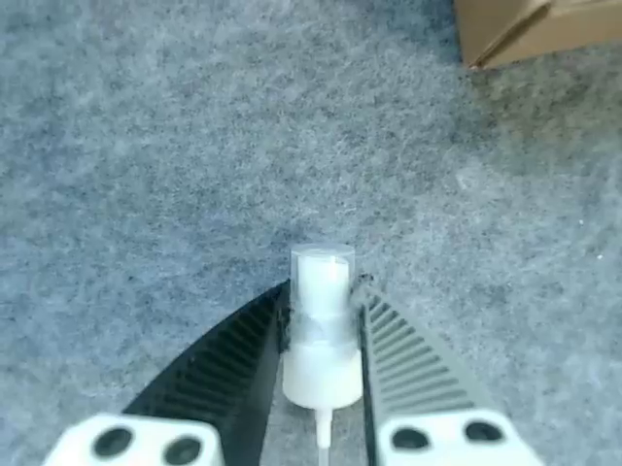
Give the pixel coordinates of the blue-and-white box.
can't see any blue-and-white box
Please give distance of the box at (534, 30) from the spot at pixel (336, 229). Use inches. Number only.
2.6
